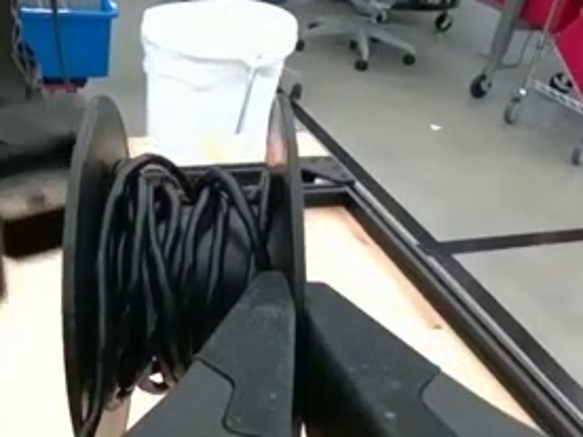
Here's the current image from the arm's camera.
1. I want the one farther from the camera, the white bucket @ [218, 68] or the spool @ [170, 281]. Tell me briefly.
The farther one is the white bucket.
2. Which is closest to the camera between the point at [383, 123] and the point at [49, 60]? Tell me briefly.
The point at [49, 60], I think.
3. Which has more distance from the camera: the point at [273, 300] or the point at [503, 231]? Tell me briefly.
That would be the point at [503, 231].
